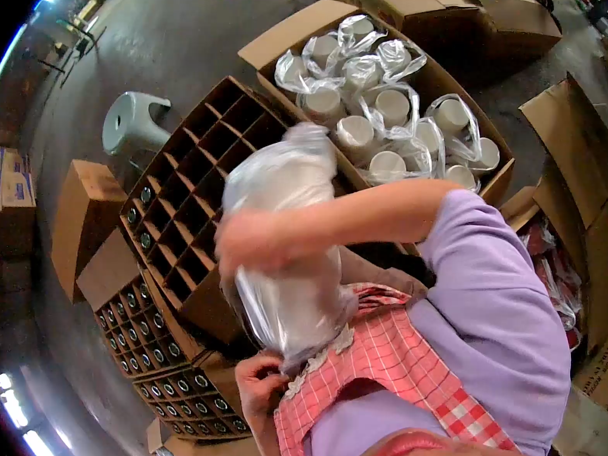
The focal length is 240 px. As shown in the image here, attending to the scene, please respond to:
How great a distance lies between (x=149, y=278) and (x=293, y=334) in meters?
0.669

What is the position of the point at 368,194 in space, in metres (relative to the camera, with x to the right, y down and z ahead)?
(0.068, -0.036, 0.247)

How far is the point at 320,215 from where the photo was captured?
24.6cm

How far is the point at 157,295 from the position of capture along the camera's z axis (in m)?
0.698

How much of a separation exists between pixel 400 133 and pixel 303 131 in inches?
12.40

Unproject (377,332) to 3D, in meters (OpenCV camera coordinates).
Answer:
(0.086, 0.124, 0.255)

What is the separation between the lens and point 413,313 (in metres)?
0.241

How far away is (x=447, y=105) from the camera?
51.3 centimetres

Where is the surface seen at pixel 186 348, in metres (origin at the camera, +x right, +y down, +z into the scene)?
(-0.432, 0.427, 0.708)

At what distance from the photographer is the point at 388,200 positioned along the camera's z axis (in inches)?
9.63

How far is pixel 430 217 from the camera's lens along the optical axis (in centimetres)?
24.8

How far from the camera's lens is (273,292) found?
0.972 ft

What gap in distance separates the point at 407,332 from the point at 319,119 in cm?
54.6

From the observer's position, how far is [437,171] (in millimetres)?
520

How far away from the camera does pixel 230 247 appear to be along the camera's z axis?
26.9 cm

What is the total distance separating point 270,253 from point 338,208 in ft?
0.293

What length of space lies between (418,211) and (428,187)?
0.113 feet
